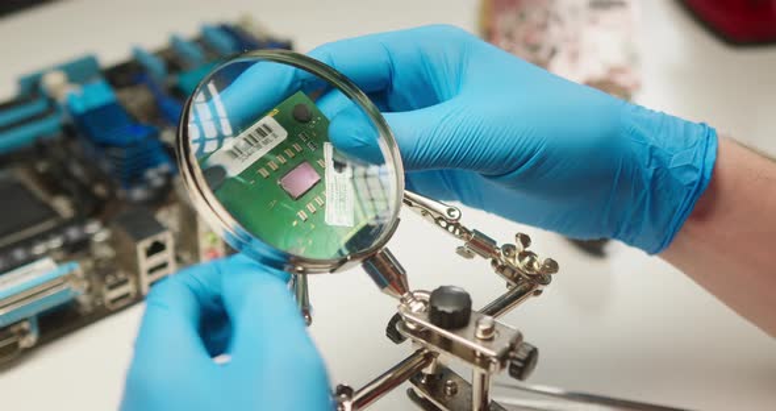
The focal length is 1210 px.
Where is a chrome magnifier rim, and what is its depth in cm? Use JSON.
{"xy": [238, 229], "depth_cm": 34.7}
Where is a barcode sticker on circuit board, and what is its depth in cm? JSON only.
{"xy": [338, 190], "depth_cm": 38.1}
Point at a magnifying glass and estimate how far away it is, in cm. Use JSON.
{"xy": [292, 166], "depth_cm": 37.7}
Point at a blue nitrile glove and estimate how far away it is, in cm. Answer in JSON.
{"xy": [528, 137], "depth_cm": 42.8}
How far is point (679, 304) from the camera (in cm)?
50.1
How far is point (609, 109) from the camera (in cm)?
44.1
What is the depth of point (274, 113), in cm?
38.9
